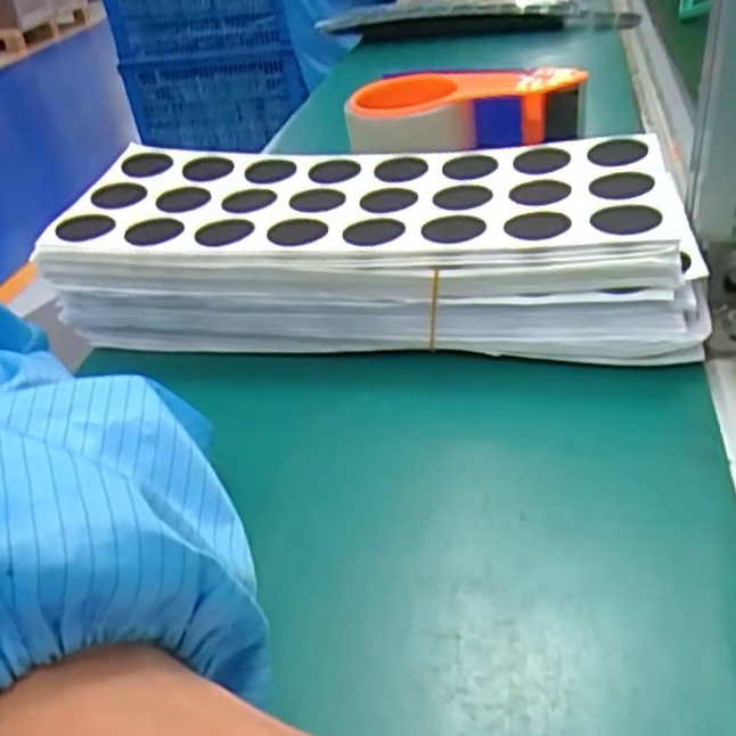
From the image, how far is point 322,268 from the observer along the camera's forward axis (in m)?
0.359

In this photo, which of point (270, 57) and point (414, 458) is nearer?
point (414, 458)

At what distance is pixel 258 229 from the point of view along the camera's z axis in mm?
389

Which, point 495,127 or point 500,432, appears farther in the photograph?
point 495,127

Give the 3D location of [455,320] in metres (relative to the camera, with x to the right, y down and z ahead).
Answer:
(0.040, -0.022, 0.355)

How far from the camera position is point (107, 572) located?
16.6cm

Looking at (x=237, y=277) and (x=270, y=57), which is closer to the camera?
(x=237, y=277)

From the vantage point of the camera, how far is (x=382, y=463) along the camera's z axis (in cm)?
31.5

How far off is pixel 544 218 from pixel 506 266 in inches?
1.17

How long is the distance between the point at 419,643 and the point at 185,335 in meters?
0.213

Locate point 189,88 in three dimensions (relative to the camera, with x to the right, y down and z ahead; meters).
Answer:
(-0.627, -0.983, 2.726)

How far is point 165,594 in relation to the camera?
0.578 ft

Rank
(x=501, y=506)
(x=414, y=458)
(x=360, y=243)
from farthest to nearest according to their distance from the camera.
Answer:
(x=360, y=243)
(x=414, y=458)
(x=501, y=506)

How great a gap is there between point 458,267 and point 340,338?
69 millimetres

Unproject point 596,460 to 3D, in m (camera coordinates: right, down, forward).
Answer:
(0.088, 0.036, 0.298)

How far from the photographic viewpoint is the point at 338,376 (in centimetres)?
37.0

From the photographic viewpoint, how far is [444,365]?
0.363 metres

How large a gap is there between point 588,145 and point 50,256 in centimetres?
28.5

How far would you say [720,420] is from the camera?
1.027 ft

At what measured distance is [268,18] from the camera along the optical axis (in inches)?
84.92

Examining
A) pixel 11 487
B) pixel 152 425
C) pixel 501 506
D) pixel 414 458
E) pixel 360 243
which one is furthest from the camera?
pixel 360 243

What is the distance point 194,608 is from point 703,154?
0.341 metres

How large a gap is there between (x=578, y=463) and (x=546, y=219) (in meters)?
0.111
